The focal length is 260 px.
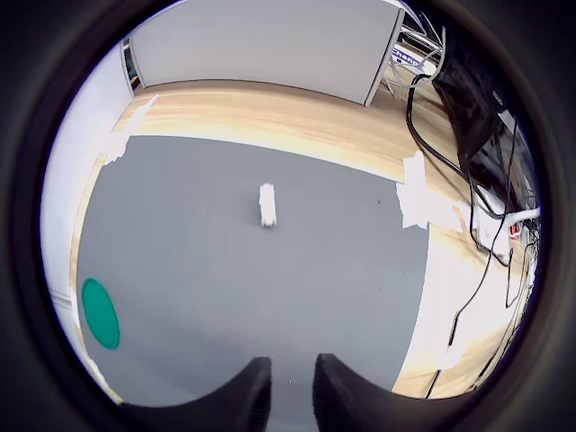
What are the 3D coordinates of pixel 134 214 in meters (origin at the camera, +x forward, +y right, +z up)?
(0.204, -0.155, 0.009)

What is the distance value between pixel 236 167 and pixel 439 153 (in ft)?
0.777

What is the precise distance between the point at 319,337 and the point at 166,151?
0.229 meters

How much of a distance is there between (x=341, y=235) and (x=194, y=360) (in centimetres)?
16.9

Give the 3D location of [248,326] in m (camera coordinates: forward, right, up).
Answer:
(0.182, -0.032, -0.080)

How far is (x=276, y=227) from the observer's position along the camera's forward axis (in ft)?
0.681

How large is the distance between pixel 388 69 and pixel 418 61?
16.0 centimetres

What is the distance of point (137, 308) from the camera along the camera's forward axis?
0.177 m

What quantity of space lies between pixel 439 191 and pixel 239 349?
25.1cm

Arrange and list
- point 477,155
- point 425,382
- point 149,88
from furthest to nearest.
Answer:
point 149,88 > point 477,155 > point 425,382

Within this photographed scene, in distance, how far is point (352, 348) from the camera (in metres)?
0.178

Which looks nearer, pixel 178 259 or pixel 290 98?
pixel 178 259

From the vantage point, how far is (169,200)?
0.210 meters

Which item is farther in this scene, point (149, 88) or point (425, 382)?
point (149, 88)

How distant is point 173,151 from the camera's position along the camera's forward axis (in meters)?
0.227

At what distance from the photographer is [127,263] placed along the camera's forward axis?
189 mm

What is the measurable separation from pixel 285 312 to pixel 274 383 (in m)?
0.068

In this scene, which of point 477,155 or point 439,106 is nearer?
point 477,155

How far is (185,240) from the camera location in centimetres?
20.0

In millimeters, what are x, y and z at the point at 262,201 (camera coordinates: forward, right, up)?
(191, -21, 16)

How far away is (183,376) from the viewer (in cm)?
16.0

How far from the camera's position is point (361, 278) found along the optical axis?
19.7 cm

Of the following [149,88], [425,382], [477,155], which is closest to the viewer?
[425,382]
